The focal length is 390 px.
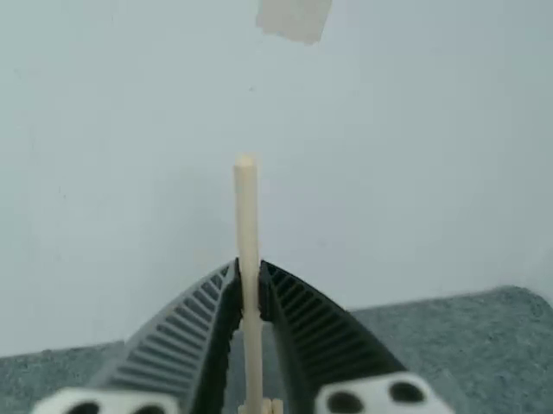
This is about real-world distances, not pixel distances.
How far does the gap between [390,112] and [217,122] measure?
16.6 centimetres

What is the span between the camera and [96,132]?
0.289 metres

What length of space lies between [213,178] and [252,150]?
0.042 meters

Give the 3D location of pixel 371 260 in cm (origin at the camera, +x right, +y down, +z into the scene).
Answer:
(12.0, 6.7, 48.9)

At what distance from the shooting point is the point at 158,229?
356 mm

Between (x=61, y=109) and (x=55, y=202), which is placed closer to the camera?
(x=61, y=109)

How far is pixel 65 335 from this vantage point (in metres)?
0.387

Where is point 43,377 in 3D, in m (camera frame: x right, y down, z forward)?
(-0.221, 0.162, 0.372)

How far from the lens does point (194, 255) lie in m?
0.387

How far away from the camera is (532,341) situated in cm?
55.0

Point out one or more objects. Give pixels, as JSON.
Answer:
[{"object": "upright chopstick", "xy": [245, 216]}]

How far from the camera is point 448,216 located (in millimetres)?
491

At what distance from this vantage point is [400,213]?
457mm

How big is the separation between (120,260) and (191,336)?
11.61 inches

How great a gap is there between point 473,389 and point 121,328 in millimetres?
406

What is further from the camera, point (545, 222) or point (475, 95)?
point (545, 222)

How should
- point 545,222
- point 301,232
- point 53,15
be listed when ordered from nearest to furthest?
point 53,15 → point 301,232 → point 545,222

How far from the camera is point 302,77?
0.318m
